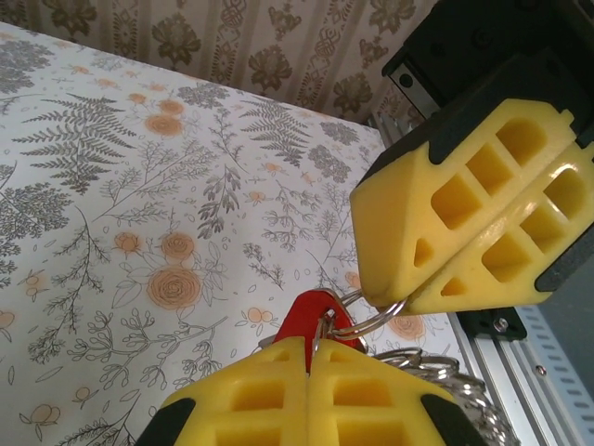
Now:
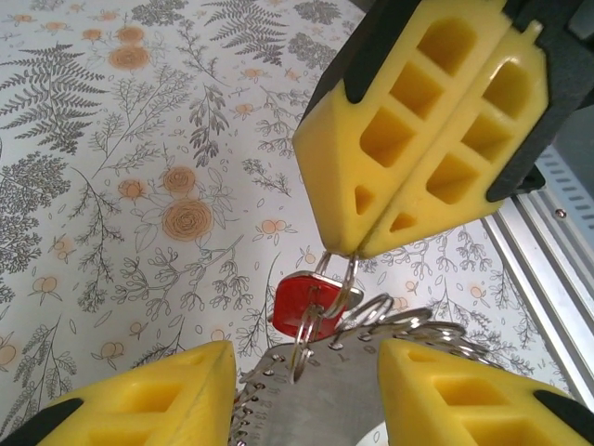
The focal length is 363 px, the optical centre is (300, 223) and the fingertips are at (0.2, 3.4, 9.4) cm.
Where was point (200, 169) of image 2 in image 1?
[200, 240]
